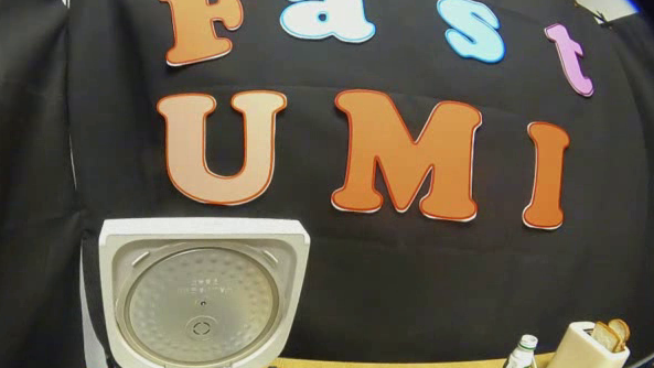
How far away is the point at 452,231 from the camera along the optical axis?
0.83 metres

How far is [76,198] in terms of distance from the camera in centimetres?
84.0

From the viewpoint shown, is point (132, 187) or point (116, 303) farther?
point (132, 187)

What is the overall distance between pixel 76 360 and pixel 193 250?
2.998 ft

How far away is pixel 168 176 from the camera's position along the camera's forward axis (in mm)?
864

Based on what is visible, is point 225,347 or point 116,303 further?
point 225,347

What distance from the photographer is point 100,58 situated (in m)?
0.83

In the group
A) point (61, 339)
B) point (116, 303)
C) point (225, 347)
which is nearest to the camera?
point (116, 303)

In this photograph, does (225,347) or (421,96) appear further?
(421,96)

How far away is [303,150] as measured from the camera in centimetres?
83.1

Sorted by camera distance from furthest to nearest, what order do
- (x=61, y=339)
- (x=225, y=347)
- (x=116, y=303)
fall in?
(x=61, y=339)
(x=225, y=347)
(x=116, y=303)

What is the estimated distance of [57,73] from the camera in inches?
29.78

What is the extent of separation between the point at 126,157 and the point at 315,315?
70.6 cm

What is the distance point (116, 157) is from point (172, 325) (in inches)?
27.59

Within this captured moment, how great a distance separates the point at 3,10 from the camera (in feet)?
1.66

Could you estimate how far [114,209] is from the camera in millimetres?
858

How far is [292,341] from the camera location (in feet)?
2.72

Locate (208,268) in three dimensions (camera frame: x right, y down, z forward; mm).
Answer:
(-124, 102, 350)

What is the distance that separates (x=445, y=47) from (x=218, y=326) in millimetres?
888

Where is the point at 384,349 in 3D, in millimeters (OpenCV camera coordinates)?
(185, 468, 833)

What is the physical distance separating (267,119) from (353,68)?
0.26 metres

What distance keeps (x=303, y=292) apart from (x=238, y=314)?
1.547ft

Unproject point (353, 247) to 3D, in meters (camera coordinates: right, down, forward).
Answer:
(0.067, 0.165, 0.830)
